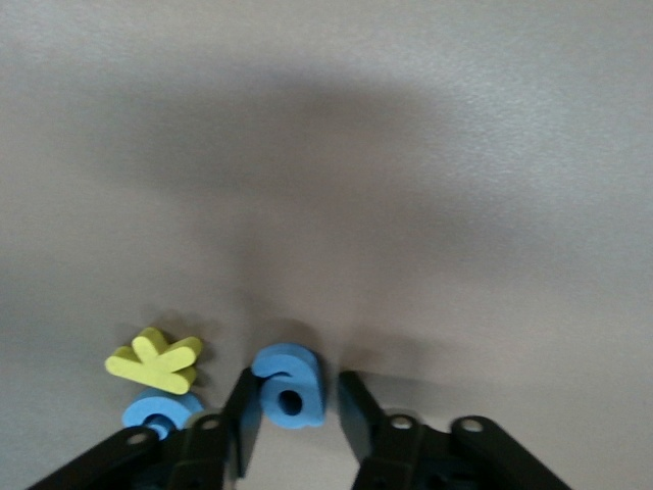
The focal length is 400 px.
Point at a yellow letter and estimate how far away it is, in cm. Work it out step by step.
Location: (156, 359)
Edge pixels: (147, 385), (159, 331)
Size in the image = sqrt((159 - 147)^2 + (385 - 331)^2) = 55 px
Real size ≈ 2.1 cm
Depth = focal length * real size / size in the image = 400 * 2.1 / 55 = 15.3 cm
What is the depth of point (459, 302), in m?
0.138
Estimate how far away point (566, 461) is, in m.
0.152
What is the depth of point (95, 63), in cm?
12.7
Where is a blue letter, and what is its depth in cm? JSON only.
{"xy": [291, 386], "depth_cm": 14.2}
